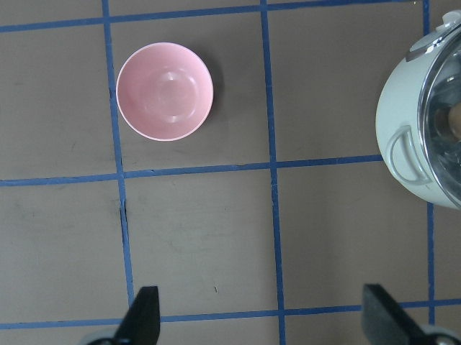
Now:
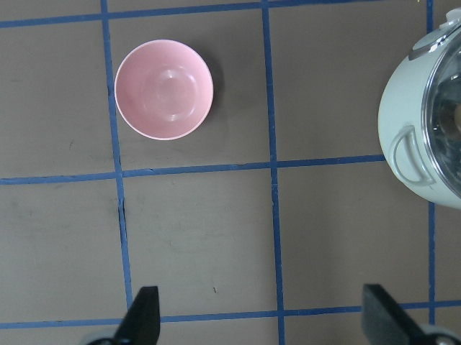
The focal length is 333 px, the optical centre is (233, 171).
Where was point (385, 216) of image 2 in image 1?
[383, 216]
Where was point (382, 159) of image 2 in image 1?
[380, 159]
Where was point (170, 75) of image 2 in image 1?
[171, 78]
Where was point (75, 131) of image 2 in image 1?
[77, 133]
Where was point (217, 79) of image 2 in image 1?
[217, 81]
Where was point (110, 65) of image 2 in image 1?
[112, 68]
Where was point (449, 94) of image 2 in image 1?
[445, 96]
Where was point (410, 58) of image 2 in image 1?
[407, 59]
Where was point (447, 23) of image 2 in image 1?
[444, 25]
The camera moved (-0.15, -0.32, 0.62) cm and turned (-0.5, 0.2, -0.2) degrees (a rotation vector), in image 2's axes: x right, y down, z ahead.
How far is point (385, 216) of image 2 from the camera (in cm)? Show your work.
Match in image 1: (383, 216)
Lens distortion: small
Corrected for the turn = (383, 216) rotated by (0.5, -0.2, 0.2) degrees = (381, 213)
Shift in x = 381 − 385 = -4 px, too small to triangulate
Depth by eye ≈ 51.6 cm
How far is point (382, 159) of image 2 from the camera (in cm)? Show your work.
Match in image 1: (380, 159)
Lens distortion: small
Corrected for the turn = (380, 159) rotated by (0.5, -0.2, 0.2) degrees = (379, 157)
Shift in x = 379 − 382 = -3 px, too small to triangulate
Depth by eye ≈ 50.8 cm
